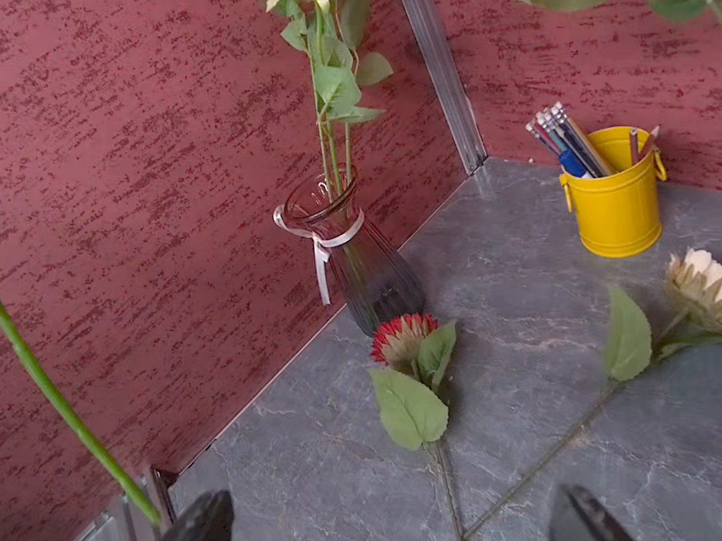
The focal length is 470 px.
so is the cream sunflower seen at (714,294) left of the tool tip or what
No
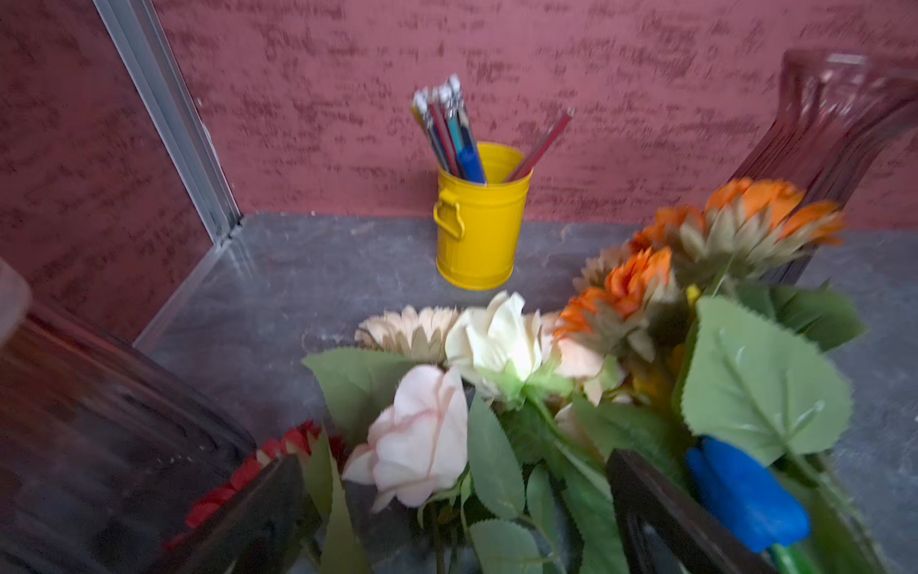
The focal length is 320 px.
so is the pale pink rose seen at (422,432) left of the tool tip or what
Yes
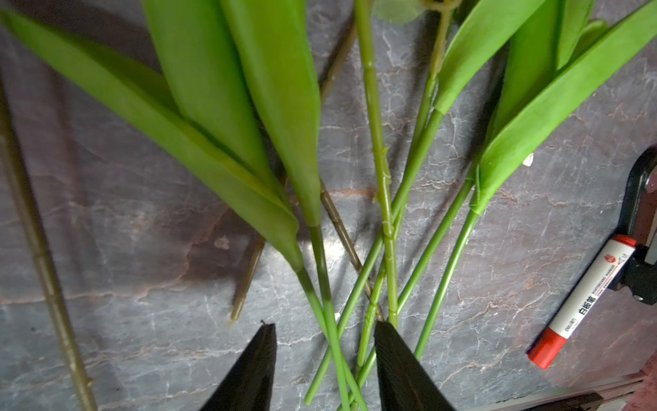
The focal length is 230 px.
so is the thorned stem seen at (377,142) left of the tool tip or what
No
